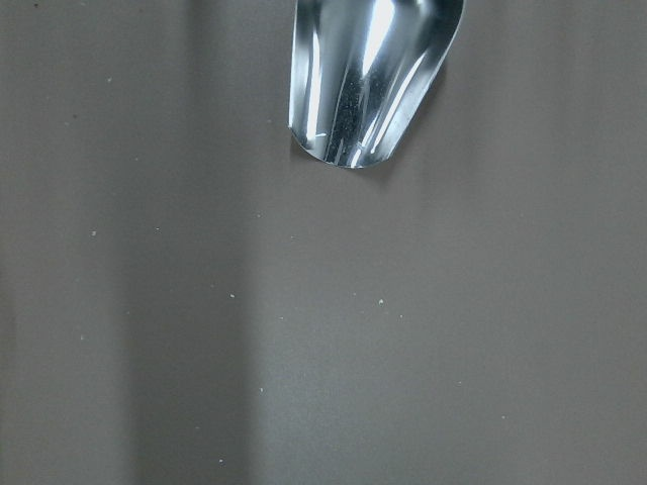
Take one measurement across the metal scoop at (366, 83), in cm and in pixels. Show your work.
Physical size ≈ 8.5 cm
Edge pixels: (291, 83), (431, 83)
Apparent size = 431 - 291 = 140 px
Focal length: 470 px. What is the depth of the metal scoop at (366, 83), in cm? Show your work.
Depth = focal length · physical size / apparent size = 470 · 8.5 / 140 = 28.5 cm
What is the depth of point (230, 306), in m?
0.32
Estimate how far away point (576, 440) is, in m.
0.33
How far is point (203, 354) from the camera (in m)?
0.33
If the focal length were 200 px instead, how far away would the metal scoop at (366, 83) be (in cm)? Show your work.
Depth = focal length · physical size / apparent size = 200 · 8.5 / 140 = 12.1 cm
